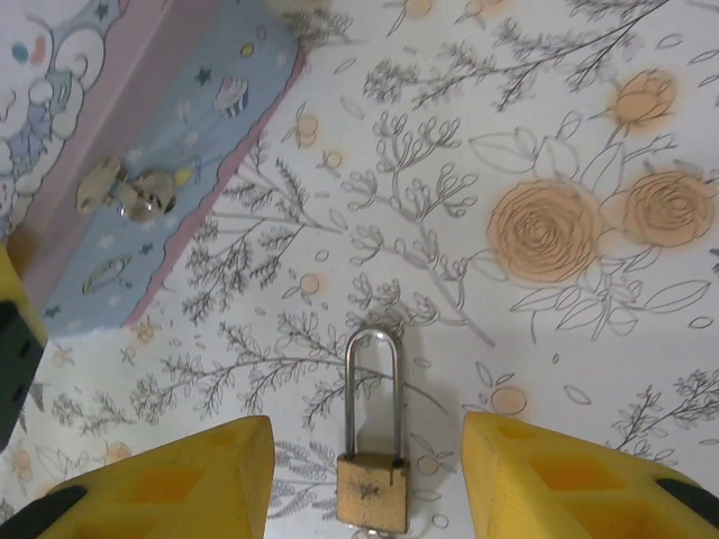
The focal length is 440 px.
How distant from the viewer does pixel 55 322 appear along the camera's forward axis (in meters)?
0.175

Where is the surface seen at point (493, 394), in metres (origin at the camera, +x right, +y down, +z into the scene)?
(0.051, 0.049, 0.169)

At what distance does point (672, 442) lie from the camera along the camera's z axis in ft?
0.494

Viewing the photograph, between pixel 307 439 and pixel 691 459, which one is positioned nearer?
pixel 691 459

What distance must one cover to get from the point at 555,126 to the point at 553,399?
101 mm

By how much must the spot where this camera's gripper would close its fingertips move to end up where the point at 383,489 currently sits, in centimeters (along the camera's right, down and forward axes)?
(0.7, 5.0, 7.7)

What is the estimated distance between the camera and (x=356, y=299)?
0.187m

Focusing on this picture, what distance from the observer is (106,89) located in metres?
0.132

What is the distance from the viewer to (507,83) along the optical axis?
0.167 meters

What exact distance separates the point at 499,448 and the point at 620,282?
110mm

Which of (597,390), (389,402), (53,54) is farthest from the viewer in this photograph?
(389,402)

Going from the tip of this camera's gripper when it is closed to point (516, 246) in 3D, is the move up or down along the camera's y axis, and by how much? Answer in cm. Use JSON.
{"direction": "up", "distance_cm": 4.4}

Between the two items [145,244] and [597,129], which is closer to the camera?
[597,129]

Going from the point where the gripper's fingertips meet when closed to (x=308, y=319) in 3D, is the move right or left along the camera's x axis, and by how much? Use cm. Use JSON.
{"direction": "left", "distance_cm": 2.5}

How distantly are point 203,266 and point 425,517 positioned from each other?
0.149 m

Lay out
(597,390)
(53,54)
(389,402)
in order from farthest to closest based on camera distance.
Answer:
1. (389,402)
2. (597,390)
3. (53,54)

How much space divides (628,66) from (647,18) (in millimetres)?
17

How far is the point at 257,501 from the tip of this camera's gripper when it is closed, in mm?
25

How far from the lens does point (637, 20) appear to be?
0.500ft

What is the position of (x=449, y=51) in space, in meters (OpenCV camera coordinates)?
(0.035, -0.087, 0.173)

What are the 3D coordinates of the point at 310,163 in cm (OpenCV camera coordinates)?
(-2.3, -4.6, 19.3)

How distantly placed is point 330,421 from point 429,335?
0.193 feet

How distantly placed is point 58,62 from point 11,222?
55mm

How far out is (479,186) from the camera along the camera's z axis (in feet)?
0.559

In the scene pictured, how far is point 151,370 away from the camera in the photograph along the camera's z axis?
222mm

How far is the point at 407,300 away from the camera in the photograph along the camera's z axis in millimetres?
180

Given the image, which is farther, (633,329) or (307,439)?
(307,439)
